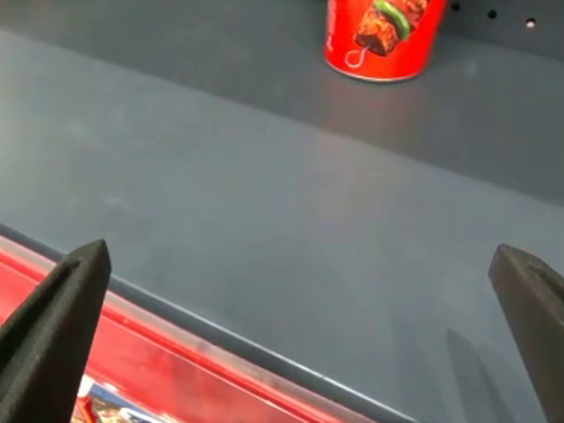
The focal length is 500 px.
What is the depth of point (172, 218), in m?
0.21
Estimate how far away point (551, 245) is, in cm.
20.3
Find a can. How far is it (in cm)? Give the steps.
Position in the image: (380, 37)
Endpoints: (326, 41), (434, 41)
Size in pixels = 434 − 326 = 108 px
Physical size ≈ 6.2 cm
Depth = focal length × physical size ÷ size in pixels = 500 × 6.2 ÷ 108 = 28.7 cm
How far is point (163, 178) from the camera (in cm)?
22.6
